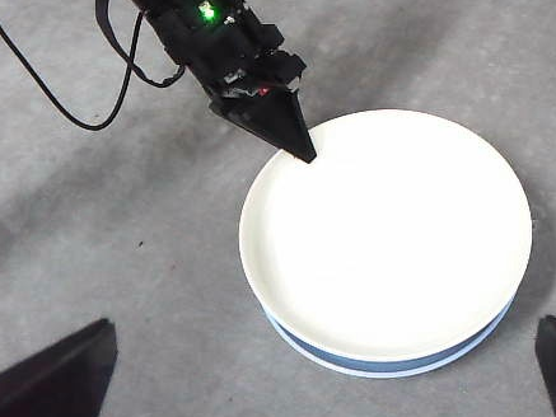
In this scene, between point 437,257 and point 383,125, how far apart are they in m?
0.12

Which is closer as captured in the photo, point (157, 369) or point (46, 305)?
point (157, 369)

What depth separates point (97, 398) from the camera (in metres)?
0.12

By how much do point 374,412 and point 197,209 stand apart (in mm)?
232

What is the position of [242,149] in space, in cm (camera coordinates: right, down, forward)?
(-3.3, -5.5, 53.5)

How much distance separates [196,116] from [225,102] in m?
0.17

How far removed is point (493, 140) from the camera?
470 mm

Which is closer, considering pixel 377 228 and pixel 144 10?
pixel 144 10

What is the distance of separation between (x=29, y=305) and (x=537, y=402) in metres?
0.40

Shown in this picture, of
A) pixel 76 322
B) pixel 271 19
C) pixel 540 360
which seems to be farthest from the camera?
pixel 271 19

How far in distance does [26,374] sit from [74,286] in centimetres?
42.7

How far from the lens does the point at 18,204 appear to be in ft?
1.88

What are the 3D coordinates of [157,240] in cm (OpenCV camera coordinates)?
(-10.4, 2.8, 50.6)

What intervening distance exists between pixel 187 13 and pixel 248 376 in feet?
0.83

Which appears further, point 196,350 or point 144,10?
point 196,350

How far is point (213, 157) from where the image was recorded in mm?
540

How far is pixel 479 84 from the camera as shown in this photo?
0.51 metres

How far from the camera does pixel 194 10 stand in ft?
1.21

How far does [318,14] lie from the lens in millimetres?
613

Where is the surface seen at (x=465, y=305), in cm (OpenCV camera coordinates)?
(12.4, 6.5, 37.5)

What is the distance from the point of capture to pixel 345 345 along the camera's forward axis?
1.248 ft

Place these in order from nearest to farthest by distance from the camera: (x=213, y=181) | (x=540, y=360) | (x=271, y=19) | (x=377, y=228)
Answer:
(x=540, y=360), (x=377, y=228), (x=213, y=181), (x=271, y=19)

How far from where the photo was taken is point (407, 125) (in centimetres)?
44.0
